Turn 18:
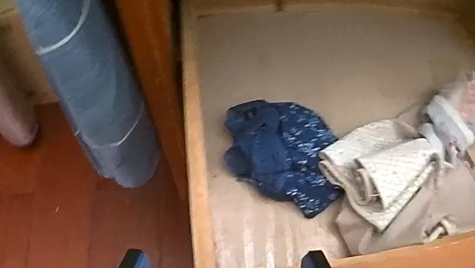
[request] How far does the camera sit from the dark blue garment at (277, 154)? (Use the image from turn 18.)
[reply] 0.263 metres
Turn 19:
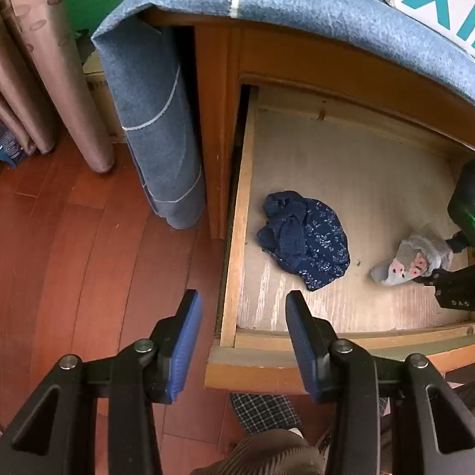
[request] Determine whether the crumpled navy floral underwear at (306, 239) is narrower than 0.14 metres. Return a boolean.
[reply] True
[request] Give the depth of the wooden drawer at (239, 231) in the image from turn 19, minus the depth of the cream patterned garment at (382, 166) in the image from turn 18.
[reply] -0.035 metres
